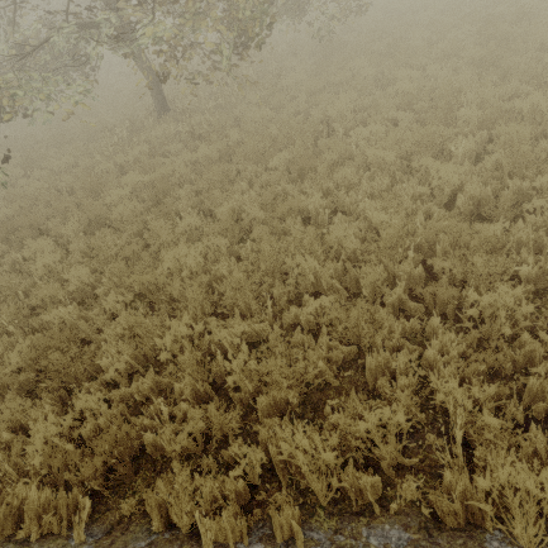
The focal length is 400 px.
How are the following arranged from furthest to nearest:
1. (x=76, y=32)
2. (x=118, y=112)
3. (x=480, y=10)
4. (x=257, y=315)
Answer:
(x=118, y=112) → (x=480, y=10) → (x=76, y=32) → (x=257, y=315)

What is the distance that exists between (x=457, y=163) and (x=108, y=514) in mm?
6954

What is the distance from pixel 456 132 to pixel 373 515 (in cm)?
676

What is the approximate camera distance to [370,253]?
5.85 m

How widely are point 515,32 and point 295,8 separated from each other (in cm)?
604

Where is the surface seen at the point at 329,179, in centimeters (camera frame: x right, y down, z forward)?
(93, -168, 720)

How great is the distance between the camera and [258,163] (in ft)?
28.9

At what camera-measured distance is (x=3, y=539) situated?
11.8 feet

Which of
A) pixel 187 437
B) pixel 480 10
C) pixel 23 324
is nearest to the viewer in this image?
pixel 187 437

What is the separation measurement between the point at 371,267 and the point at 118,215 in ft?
16.4

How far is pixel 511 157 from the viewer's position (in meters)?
6.43

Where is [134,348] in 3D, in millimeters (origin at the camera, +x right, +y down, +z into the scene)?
(-1804, 950, 5045)

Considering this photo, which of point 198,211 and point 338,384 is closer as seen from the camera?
point 338,384

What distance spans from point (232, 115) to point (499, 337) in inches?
363

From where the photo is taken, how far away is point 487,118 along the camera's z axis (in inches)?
298

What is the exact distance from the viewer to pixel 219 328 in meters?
5.03

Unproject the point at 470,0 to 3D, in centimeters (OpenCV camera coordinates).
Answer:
(676, -962, 1481)

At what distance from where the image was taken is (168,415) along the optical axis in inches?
182

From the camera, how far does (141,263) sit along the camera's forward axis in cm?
662

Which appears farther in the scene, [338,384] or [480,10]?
[480,10]

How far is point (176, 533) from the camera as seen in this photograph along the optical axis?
343 centimetres

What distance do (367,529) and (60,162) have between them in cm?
1211

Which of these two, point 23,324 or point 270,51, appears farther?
point 270,51
